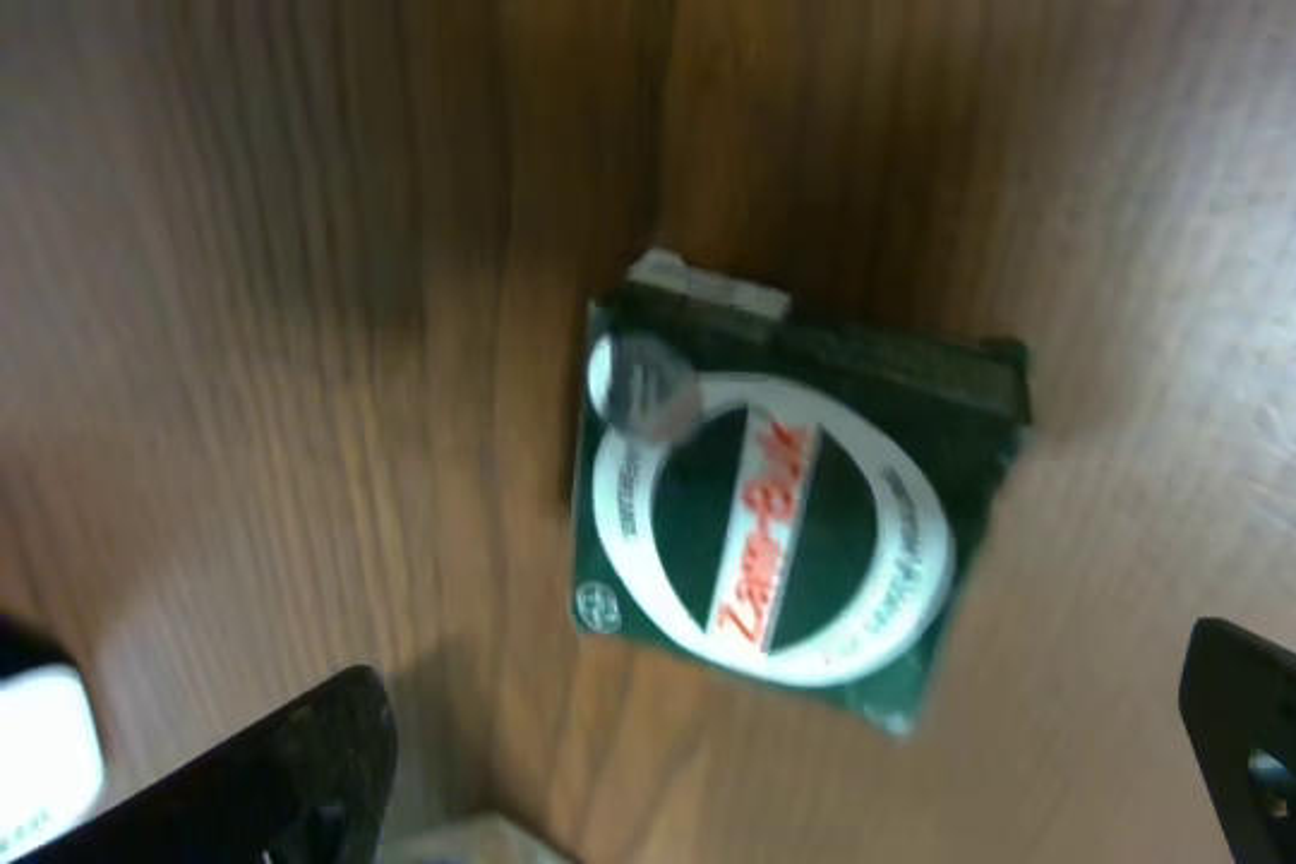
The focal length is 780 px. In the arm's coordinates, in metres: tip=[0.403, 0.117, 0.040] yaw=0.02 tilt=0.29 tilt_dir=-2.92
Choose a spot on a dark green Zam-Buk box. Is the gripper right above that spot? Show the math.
Dark green Zam-Buk box: pixel (798, 452)
Going straight down, the gripper lands at: (812, 576)
Gap right in the image ≈ -0.004 m
Gap up in the image ≈ 0.021 m
Image right, in the arm's axes = (cos(yaw), sin(yaw)) = (cos(0.02), sin(0.02)) = (1.000, 0.020)
Image up, in the arm's axes = (-sin(yaw), cos(yaw)) = (-0.020, 1.000)
Move = gap right · image right + gap up · image up = -0.004 · (1.000, 0.020) + 0.021 · (-0.020, 1.000) = (-0.004, 0.021) m
Target = tip + move = (0.403, 0.117) + (-0.004, 0.021) = (0.399, 0.138) m
Length of the move = √((-0.004)² + 0.021²) = 0.021 m
Lined up (within 0.02 m)? 0.021 ≥ 0.02, so no
